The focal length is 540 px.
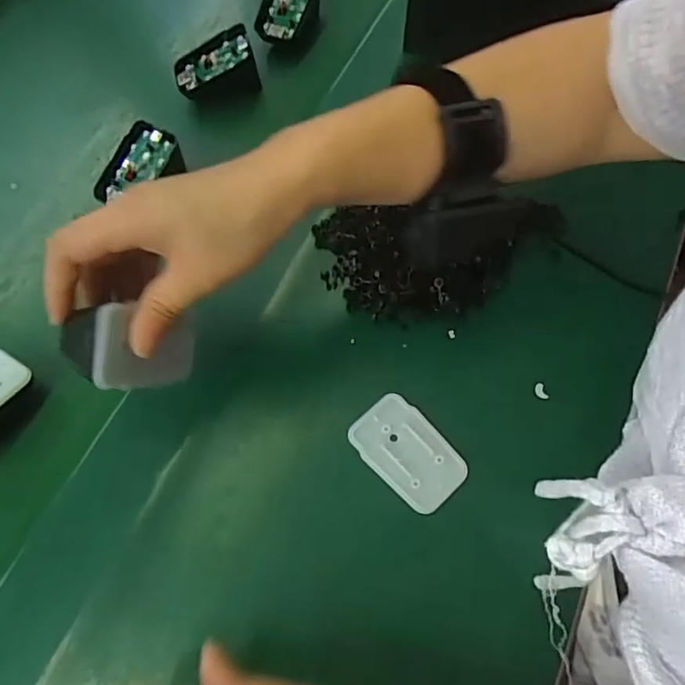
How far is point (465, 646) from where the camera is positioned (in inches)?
12.34

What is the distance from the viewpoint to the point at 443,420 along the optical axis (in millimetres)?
372

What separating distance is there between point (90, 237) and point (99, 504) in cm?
16.7

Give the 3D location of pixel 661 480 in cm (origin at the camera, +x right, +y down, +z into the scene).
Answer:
(11.0, 4.7, 18.6)

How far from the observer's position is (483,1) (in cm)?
43.6

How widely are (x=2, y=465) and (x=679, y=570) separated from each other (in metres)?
0.355

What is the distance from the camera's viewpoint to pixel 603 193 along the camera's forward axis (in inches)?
16.64

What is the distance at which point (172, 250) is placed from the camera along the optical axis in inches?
10.04

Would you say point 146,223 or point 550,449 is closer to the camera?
point 146,223

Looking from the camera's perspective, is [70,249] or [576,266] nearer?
[70,249]

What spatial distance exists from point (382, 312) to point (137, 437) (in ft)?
0.591

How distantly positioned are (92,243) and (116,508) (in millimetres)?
165

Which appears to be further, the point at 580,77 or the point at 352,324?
the point at 352,324

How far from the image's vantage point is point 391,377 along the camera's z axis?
1.230ft

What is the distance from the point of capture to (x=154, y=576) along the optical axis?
1.025 feet

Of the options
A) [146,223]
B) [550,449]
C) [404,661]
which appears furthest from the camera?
[550,449]

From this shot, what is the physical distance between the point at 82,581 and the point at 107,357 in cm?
13.9

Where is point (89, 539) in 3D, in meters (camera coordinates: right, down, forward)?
(-0.148, 0.115, 0.316)

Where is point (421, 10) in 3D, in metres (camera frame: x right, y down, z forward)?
(0.064, -0.268, 0.437)

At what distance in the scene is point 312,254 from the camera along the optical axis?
0.395 metres

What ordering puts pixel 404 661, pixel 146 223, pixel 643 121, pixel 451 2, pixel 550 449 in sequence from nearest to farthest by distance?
pixel 146 223
pixel 643 121
pixel 404 661
pixel 550 449
pixel 451 2

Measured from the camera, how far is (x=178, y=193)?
9.67 inches

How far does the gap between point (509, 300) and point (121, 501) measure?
281 mm
